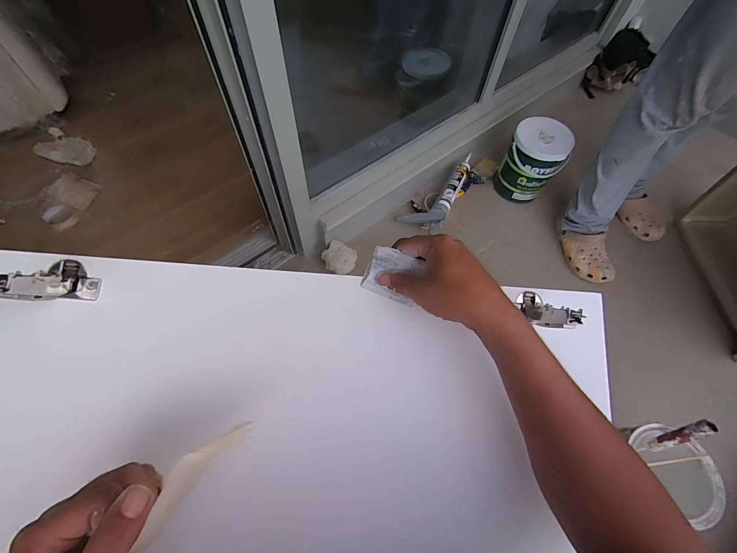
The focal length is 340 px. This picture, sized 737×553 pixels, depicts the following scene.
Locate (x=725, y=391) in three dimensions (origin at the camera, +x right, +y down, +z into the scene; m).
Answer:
(0.900, 0.291, 0.846)

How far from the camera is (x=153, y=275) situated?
0.407m

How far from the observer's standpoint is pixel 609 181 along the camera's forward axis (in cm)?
90.6

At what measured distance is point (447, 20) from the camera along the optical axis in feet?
4.179

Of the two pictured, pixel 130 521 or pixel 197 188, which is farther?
pixel 197 188

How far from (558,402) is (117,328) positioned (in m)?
0.472

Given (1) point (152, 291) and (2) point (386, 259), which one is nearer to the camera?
(2) point (386, 259)

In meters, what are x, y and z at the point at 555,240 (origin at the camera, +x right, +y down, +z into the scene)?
(0.600, -0.117, 1.077)

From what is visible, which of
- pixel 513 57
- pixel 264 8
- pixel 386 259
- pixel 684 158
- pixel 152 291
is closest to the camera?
pixel 386 259

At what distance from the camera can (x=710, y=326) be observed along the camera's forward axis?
0.963 m

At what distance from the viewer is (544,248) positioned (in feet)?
3.556

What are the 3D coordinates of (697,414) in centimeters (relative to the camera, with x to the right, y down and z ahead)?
(84.2, 35.4, 85.9)

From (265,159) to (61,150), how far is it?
92.5cm

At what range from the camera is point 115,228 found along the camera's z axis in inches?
40.97

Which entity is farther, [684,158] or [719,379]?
[684,158]

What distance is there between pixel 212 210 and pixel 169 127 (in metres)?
0.436

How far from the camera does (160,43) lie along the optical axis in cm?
131.8

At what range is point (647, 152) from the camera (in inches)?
33.66

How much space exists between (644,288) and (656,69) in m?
0.625

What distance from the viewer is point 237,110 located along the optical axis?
0.622 meters

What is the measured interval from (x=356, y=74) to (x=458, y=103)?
49.0 cm

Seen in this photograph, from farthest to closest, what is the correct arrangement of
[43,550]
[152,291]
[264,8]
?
[264,8] > [152,291] > [43,550]

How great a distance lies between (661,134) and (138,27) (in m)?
1.787
